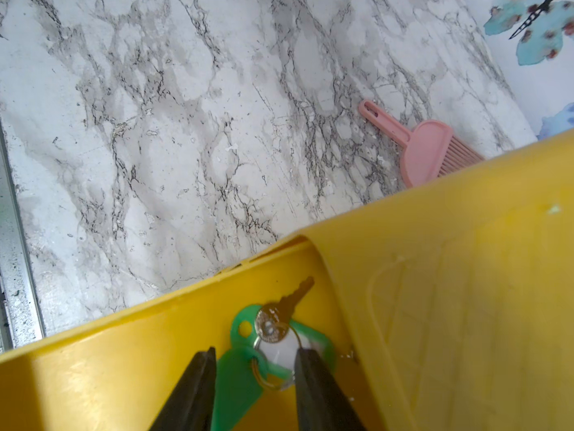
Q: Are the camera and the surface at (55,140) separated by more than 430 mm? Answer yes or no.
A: No
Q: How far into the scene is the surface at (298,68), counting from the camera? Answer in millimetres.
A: I'd say 357 mm.
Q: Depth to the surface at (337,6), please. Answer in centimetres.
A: Depth: 40.8 cm.
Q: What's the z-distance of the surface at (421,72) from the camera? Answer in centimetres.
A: It's about 43.9 cm away.
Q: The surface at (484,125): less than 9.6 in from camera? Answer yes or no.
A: No
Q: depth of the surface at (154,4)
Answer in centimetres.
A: Estimated at 30.3 cm.
